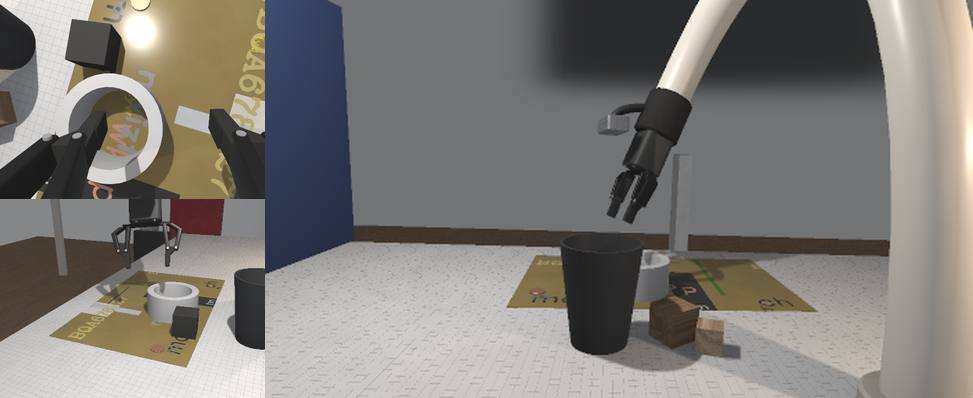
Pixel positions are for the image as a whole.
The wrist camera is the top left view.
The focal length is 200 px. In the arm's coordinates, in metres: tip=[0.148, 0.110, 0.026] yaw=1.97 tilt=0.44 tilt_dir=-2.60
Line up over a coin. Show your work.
Coin: at (140, 1)
Spot straight below the gripper: (163, 112)
Offset right in the picture ≈ -0.023 m
Offset up in the picture ≈ 0.129 m
Picture right, in the arm's axes = (cos(yaw), sin(yaw)) = (cos(1.97), sin(1.97)) = (-0.389, 0.921)
Picture up, in the arm's axes = (-sin(yaw), cos(yaw)) = (-0.921, -0.389)
Move = offset right · picture right + offset up · picture up = -0.023 · (-0.389, 0.921) + 0.129 · (-0.921, -0.389) = (-0.110, -0.071) m
New position = tip + move = (0.148, 0.110) + (-0.110, -0.071) = (0.038, 0.039) m
Distance to move = √((-0.110)² + (-0.071)²) = 0.131 m
Lined up before the move (within 0.02 m)? 0.131 ≥ 0.02, so no
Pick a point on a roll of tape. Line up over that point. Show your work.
Roll of tape: at (83, 107)
Spot straight below the gripper: (163, 112)
Offset right in the picture ≈ -0.082 m
Offset up in the picture ≈ 0.009 m
Picture right, in the arm's axes = (cos(yaw), sin(yaw)) = (cos(1.97), sin(1.97)) = (-0.389, 0.921)
Picture up, in the arm's axes = (-sin(yaw), cos(yaw)) = (-0.921, -0.389)
Move = offset right · picture right + offset up · picture up = -0.082 · (-0.389, 0.921) + 0.009 · (-0.921, -0.389) = (0.024, -0.079) m
New position = tip + move = (0.148, 0.110) + (0.024, -0.079) = (0.172, 0.031) m
Distance to move = √(0.024² + (-0.079)²) = 0.083 m
Lined up before the move (within 0.02 m)? 0.083 ≥ 0.02, so no
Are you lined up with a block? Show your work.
Block: at (93, 45)
Spot straight below the gripper: (163, 112)
Offset right in the picture ≈ -0.064 m
Offset up in the picture ≈ 0.068 m
Picture right, in the arm's axes = (cos(yaw), sin(yaw)) = (cos(1.97), sin(1.97)) = (-0.389, 0.921)
Picture up, in the arm's axes = (-sin(yaw), cos(yaw)) = (-0.921, -0.389)
Move = offset right · picture right + offset up · picture up = -0.064 · (-0.389, 0.921) + 0.068 · (-0.921, -0.389) = (-0.038, -0.085) m
New position = tip + move = (0.148, 0.110) + (-0.038, -0.085) = (0.110, 0.025) m
Distance to move = √((-0.038)² + (-0.085)²) = 0.093 m
Lined up (within 0.02 m)? 0.093 ≥ 0.02, so no
